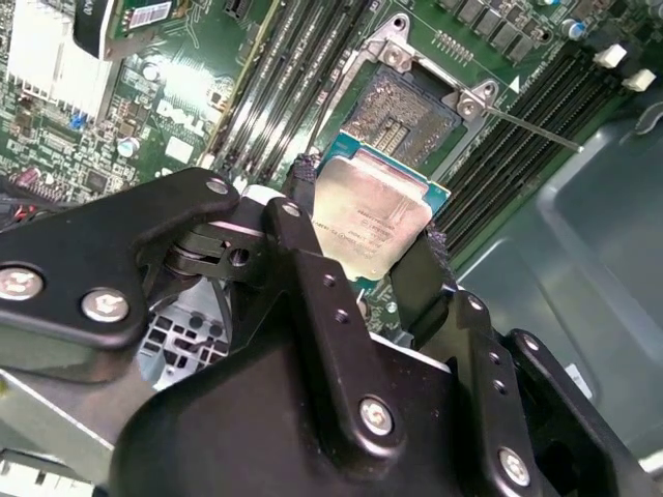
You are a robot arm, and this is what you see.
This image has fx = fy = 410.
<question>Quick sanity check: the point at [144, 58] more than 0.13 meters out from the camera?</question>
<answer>yes</answer>
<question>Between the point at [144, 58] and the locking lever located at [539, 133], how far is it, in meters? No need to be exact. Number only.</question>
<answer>0.20</answer>
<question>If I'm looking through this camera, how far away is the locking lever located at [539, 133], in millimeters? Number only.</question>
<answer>213</answer>
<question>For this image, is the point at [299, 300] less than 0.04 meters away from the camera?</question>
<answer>no</answer>
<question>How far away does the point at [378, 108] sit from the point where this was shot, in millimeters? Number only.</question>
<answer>209</answer>
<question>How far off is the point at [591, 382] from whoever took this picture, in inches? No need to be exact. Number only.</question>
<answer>6</answer>
